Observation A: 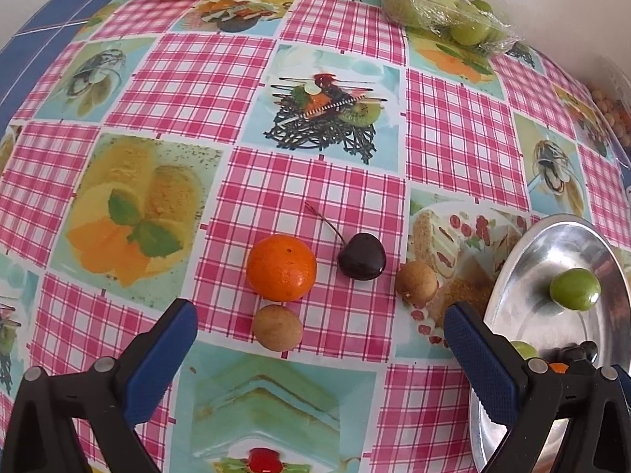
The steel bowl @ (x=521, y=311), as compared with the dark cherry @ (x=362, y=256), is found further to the right in the image.
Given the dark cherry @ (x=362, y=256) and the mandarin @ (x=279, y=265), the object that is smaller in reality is the dark cherry.
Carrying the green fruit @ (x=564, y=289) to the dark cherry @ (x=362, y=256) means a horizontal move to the left in the frame.
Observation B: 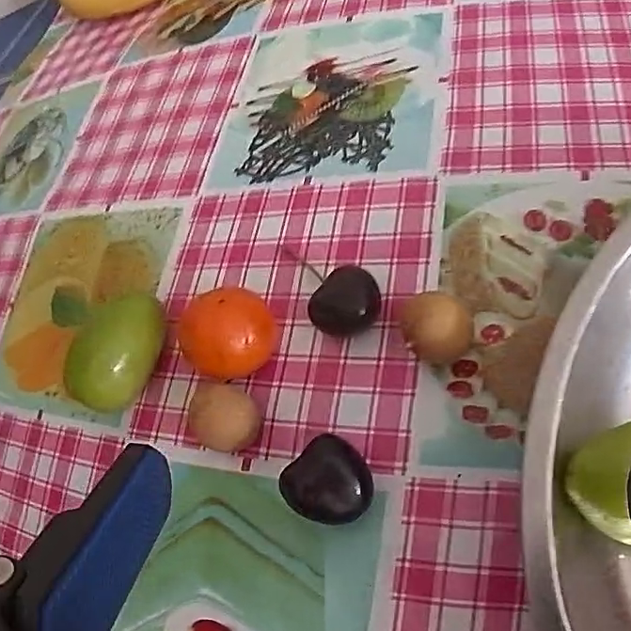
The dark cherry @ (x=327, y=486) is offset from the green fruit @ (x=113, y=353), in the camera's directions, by 91mm to the right, 36mm down and 37mm back.
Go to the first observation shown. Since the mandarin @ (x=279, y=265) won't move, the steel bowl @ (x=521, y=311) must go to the left in the image to meet it.
